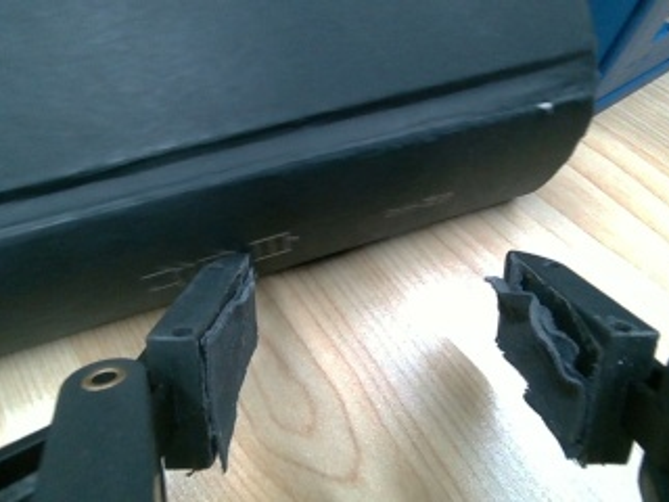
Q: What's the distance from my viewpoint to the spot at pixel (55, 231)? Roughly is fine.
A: 85 millimetres
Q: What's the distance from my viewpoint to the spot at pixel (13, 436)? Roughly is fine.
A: 100 millimetres
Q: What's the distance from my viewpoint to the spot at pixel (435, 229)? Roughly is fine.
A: 135 millimetres
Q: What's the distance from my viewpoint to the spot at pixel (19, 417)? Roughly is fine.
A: 102 millimetres
